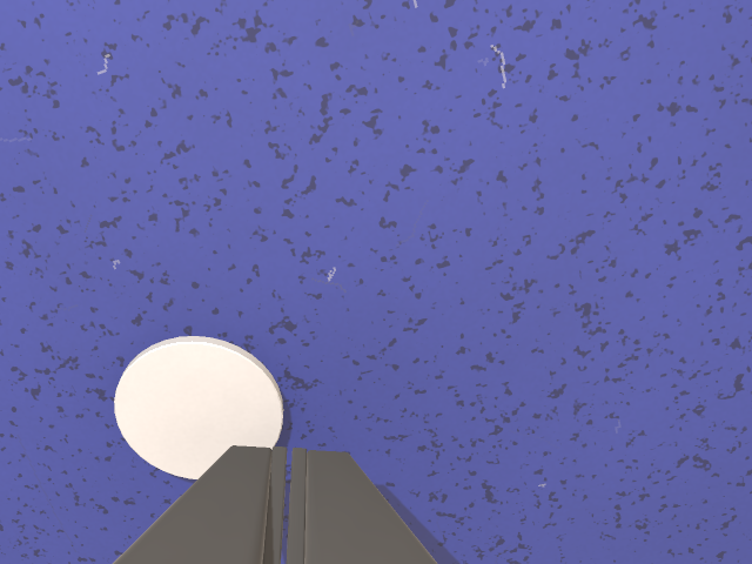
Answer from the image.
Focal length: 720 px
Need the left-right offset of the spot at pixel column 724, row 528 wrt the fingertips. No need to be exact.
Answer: That's 7cm to the right.
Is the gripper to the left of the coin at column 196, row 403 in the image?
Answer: No
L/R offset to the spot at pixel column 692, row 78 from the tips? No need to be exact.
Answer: It comes to 5cm to the right.
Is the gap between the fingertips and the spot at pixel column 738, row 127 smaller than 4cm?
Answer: No
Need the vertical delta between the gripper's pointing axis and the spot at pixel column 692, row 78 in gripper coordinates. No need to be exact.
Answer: Approximately 6cm up.
